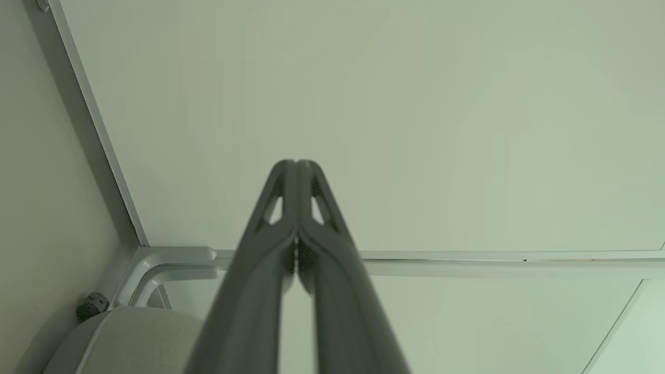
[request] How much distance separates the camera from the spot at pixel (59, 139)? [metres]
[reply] 0.697m.
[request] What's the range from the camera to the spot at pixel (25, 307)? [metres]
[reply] 0.629m.
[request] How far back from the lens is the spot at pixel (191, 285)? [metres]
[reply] 1.022m.
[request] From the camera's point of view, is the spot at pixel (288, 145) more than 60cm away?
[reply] Yes.
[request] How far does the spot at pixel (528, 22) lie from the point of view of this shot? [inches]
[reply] 23.9in.
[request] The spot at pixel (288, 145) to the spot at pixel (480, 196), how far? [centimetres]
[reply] 39.4cm.
